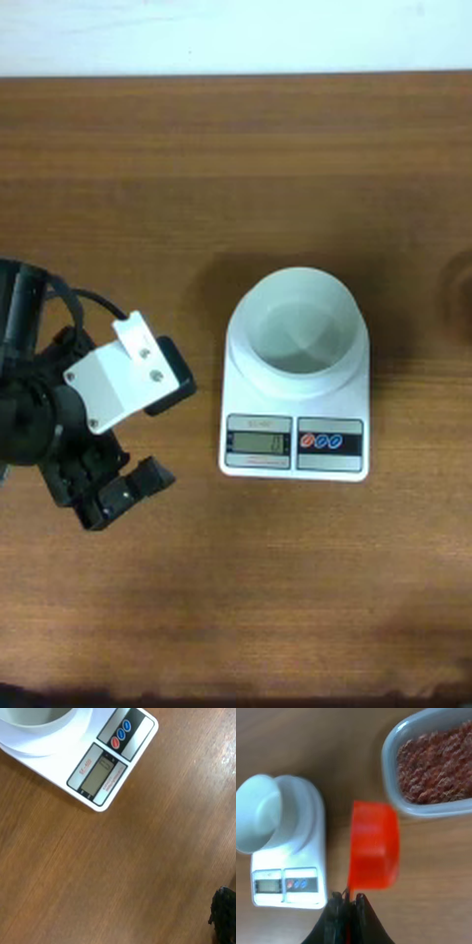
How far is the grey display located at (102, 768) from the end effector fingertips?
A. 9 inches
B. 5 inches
A
